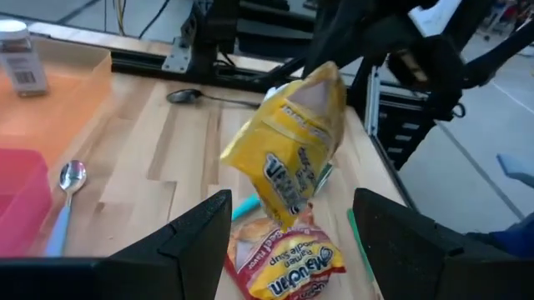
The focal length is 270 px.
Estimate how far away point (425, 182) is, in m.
1.778
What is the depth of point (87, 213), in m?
0.320
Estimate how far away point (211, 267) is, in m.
0.080
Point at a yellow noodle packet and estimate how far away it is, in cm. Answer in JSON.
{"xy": [280, 149], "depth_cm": 17.1}
